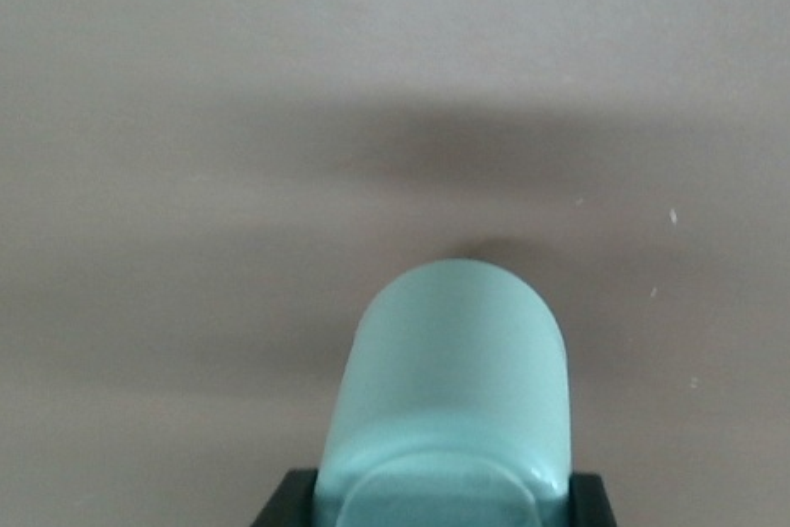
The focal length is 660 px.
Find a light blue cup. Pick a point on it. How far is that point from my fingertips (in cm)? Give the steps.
Where the fingertips would meet: pixel (448, 505), depth ≈ 16.4 cm
Light blue cup: pixel (440, 497), depth ≈ 13.6 cm
Ahead = object depth - fingertip depth = 13.6 - 16.4 = -2.8 cm
Right of the fingertips ≈ 0.0 cm
Down from the fingertips ≈ -1.2 cm
Total distance = √(ahead² + right² + down²) = √((-2.8)² + 0.0² + (-1.2)²) = 3.0 cm
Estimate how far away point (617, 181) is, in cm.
27.2
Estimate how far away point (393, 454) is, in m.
0.135
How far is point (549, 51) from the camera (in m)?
0.256
